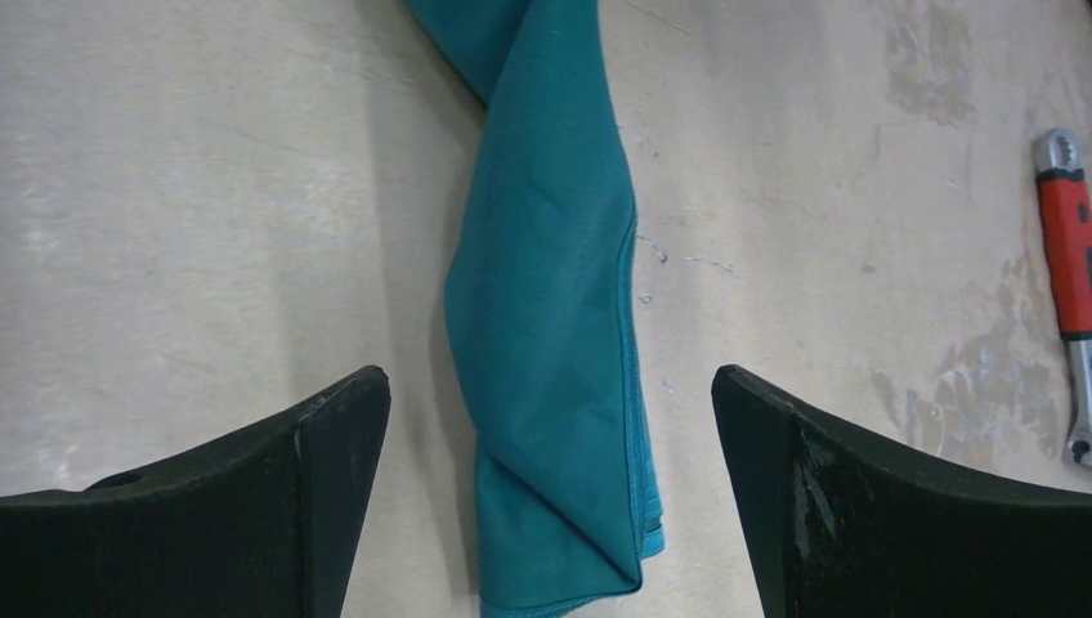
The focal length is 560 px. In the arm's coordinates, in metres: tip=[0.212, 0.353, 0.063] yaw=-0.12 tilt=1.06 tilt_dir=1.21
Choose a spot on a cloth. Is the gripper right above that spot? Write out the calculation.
Cloth: at (536, 290)
Going straight down, the gripper lands at: (526, 375)
Gap right in the image ≈ 0.001 m
Gap up in the image ≈ 0.024 m
Image right, in the arm's axes = (cos(yaw), sin(yaw)) = (cos(-0.12), sin(-0.12)) = (0.993, -0.120)
Image up, in the arm's axes = (-sin(yaw), cos(yaw)) = (0.120, 0.993)
Move = gap right × image right + gap up × image up = 0.001 × (0.993, -0.120) + 0.024 × (0.120, 0.993) = (0.004, 0.024) m
New position = tip + move = (0.212, 0.353) + (0.004, 0.024) = (0.216, 0.377) m
Length of the move = √(0.004² + 0.024²) = 0.024 m
Lined up (within 0.02 m)? 0.024 ≥ 0.02, so no
